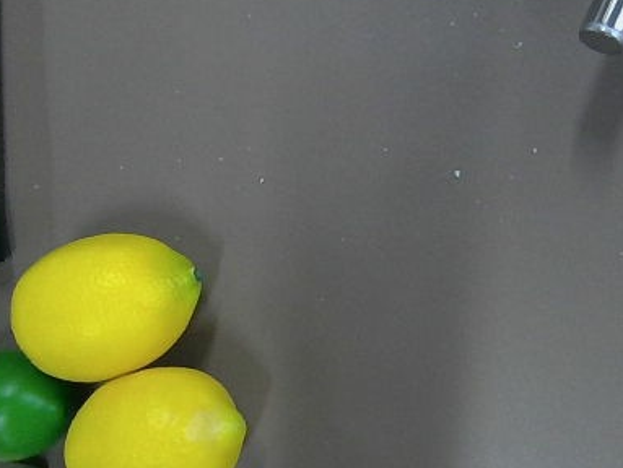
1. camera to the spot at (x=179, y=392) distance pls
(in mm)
roughly 341 mm
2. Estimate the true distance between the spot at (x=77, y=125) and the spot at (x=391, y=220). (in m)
roughly 0.176 m
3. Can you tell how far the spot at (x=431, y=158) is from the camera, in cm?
roughly 35.5 cm
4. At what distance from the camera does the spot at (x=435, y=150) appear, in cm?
roughly 35.5 cm
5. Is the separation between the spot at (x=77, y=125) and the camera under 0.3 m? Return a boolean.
false
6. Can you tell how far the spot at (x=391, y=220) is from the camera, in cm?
roughly 36.0 cm
